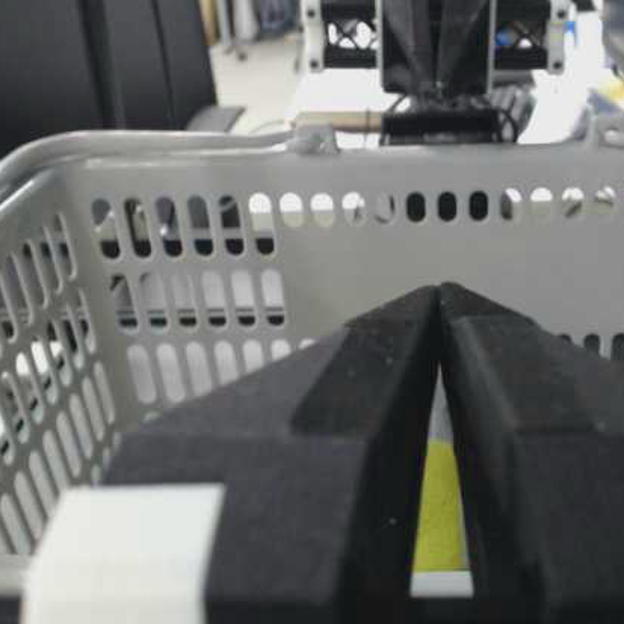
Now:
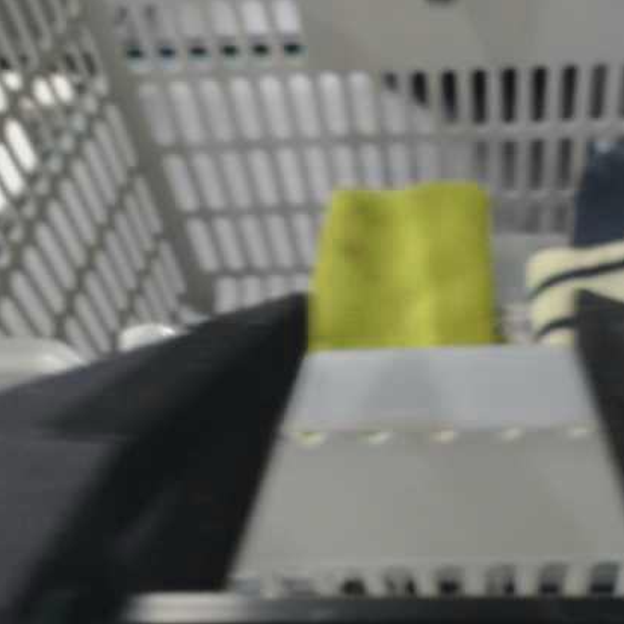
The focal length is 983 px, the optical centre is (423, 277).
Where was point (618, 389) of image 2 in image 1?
on the gripper
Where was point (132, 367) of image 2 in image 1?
on the gripper
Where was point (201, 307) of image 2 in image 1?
hidden
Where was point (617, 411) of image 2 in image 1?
on the gripper
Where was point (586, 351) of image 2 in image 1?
on the gripper
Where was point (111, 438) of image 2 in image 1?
on the gripper
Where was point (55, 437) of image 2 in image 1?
on the gripper
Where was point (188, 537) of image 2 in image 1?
on the gripper
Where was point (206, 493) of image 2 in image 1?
on the gripper
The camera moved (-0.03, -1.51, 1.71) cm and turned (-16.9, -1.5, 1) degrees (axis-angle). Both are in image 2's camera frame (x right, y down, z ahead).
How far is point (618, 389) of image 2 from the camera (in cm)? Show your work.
Match in image 1: it moves with the camera, so can't triangulate
Depth by eye ~ 13.3 cm
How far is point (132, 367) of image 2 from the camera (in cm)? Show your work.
Match in image 1: it moves with the camera, so can't triangulate
Depth by eye ~ 10.9 cm
